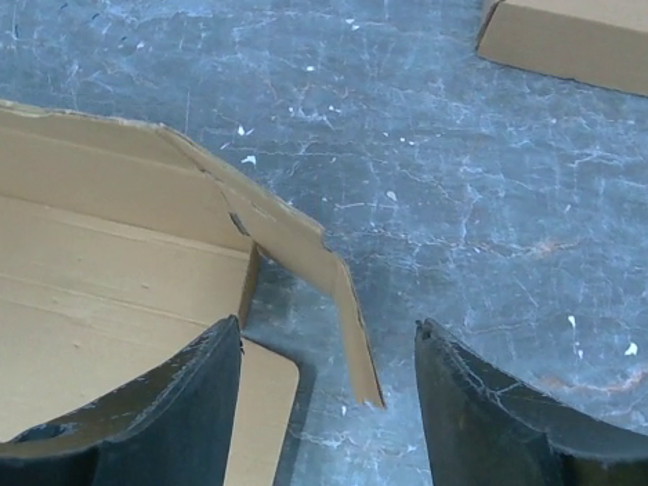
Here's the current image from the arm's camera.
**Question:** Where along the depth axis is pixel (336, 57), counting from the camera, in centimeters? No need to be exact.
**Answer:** 44 cm

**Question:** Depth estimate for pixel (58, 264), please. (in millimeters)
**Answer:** 394 mm

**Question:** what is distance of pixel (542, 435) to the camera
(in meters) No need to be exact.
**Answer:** 0.07 m

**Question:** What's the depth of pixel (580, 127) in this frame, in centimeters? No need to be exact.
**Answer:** 42 cm

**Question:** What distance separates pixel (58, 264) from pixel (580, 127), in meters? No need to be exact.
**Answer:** 0.41 m

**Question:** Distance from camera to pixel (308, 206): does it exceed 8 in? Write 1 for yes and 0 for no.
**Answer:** 1

